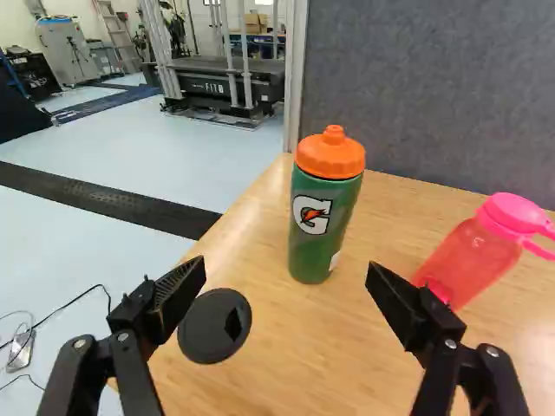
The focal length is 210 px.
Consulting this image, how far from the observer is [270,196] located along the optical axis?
1.583ft

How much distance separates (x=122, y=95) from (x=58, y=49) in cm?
127.4

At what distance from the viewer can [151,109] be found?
3.256 metres

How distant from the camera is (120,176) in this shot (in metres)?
1.830

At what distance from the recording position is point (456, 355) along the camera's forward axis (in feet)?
0.318

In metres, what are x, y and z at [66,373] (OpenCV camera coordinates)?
(-0.093, 0.066, 0.083)

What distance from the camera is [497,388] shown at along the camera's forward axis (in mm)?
82

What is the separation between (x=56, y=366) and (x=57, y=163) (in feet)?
9.657

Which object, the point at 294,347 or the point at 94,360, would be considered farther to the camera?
the point at 294,347

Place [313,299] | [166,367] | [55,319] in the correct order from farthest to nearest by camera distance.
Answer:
[55,319] → [313,299] → [166,367]

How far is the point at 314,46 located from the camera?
0.480 metres

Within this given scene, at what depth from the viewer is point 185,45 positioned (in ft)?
16.717

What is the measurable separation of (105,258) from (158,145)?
5.116 ft

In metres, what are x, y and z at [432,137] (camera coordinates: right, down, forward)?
(0.359, -0.195, 0.498)

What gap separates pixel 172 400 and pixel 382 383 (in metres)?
0.233

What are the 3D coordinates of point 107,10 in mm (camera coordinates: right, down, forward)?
(-3896, -4534, 4259)

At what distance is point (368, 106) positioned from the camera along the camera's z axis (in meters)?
0.510

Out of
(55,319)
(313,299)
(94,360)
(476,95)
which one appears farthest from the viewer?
(55,319)

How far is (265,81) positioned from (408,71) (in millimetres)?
2252

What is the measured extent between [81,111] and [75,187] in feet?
7.913

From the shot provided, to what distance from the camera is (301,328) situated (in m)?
0.272

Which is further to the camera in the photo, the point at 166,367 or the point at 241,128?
the point at 241,128

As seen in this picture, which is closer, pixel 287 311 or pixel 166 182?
pixel 287 311
